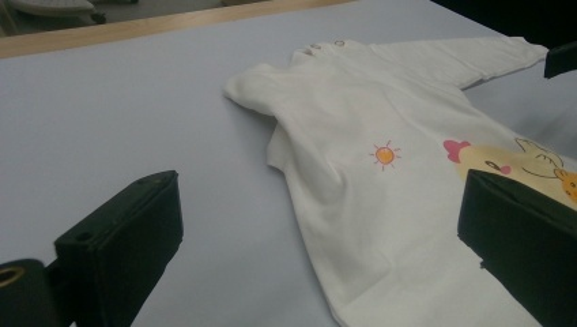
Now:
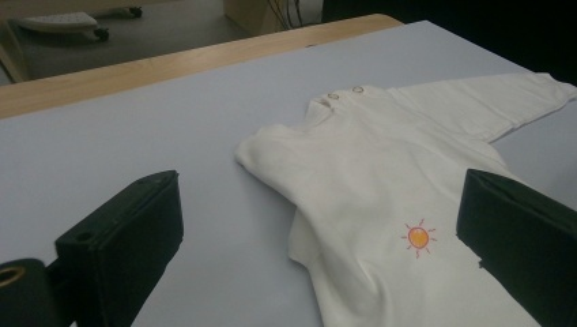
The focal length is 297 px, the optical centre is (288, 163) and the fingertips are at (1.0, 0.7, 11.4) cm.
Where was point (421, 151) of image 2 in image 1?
[393, 91]
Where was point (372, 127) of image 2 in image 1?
[350, 71]
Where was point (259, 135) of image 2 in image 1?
[245, 72]
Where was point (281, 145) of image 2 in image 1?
[263, 76]
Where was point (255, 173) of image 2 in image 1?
[240, 102]
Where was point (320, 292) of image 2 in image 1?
[292, 187]
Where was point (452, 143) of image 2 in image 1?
[423, 86]
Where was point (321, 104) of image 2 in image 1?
[304, 53]
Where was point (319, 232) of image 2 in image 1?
[293, 138]
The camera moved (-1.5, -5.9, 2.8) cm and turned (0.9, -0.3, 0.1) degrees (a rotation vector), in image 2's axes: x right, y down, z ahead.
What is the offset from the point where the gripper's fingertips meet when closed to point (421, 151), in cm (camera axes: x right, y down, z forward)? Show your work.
Same point in image 1: (393, 91)
Lens distortion: small
With the camera's turn undone = (393, 91) rotated by (-0.9, 0.3, -0.1) degrees = (394, 96)
Parallax in y = 96 − 151 = -55 px
Pixels from centre = 96 − 163 = -67 px
Depth = (focal length × move down − pixels from centre × move ahead) / parallax = (297 × (-5.9) − (-67) × 2.8) / (-55) = (-1752.3 − (-187.6)) / (-55) = -1564.7 / (-55) = 28.4 cm
Right of the camera = (x − centre x) × depth / focal length = (421 − 288) × 28.4 / 297 = 12.7 cm
Down from the camera = (y − centre y) × depth / focal length = (151 − 163) × 28.4 / 297 = -1.1 cm
Offset = (right, down, depth) − fingertips = (12.7, -1.1, 28.4) − (1.0, 0.7, 11.4) = (11.7, -1.8, 17.0) cm
Between the fingers? no
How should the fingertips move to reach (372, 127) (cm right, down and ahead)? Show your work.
Same point in image 1: (350, 71)
Lens distortion: small
With the camera's turn undone = (350, 71) rotated by (-0.9, 0.3, -0.1) degrees = (351, 76)
Parallax in y = 76 − 127 = -51 px
Pixels from centre = 76 − 163 = -87 px
Depth = (focal length × move down − pixels from centre × move ahead) / parallax = (297 × (-5.9) − (-87) × 2.8) / (-51) = (-1752.3 − (-243.6)) / (-51) = -1508.7 / (-51) = 29.6 cm
Right of the camera = (x − centre x) × depth / focal length = (372 − 288) × 29.6 / 297 = 8.4 cm
Down from the camera = (y − centre y) × depth / focal length = (127 − 163) × 29.6 / 297 = -3.6 cm
Offset = (right, down, depth) − fingertips = (8.4, -3.6, 29.6) − (1.0, 0.7, 11.4) = (7.4, -4.3, 18.2) cm
Between the fingers? no
